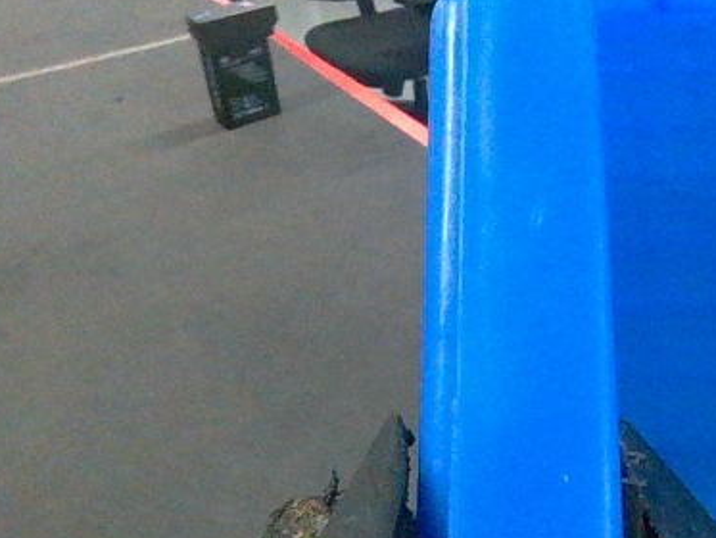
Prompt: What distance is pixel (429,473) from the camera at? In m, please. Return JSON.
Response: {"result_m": 0.081}

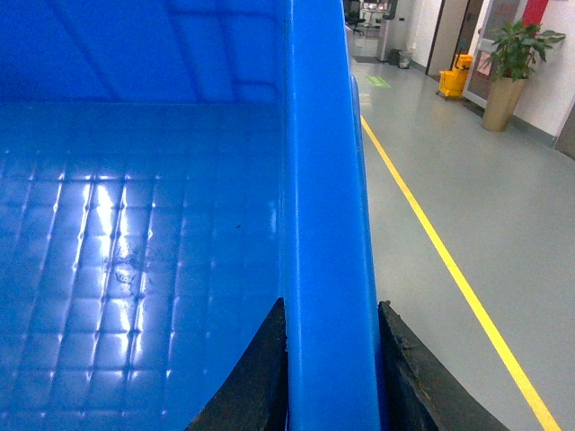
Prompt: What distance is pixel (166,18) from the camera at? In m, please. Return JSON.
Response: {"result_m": 0.209}

